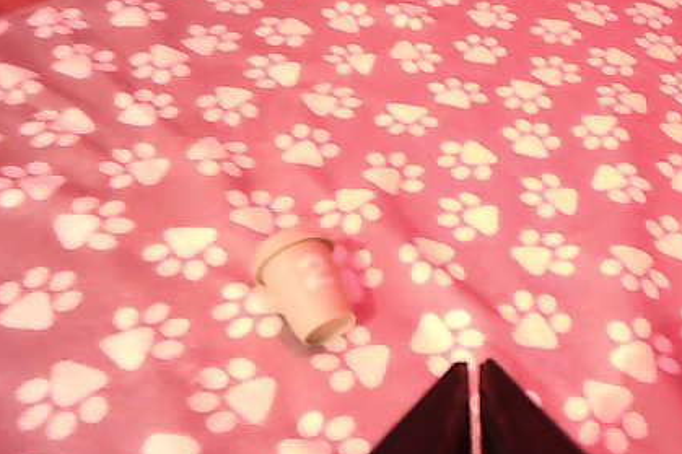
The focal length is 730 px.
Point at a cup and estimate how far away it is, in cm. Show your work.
Pixel: (295, 267)
Edge pixels: (285, 230), (319, 345)
Apparent size = √((319 - 285)² + (345 - 230)²) = 120 px
Actual size ≈ 5.0 cm
Distance = focal length · actual size / apparent size = 730 · 5.0 / 120 = 30.4 cm
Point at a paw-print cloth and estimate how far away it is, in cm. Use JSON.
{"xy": [580, 157], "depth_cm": 41.3}
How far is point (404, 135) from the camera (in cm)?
40.6
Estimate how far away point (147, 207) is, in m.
0.347
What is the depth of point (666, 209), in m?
0.392
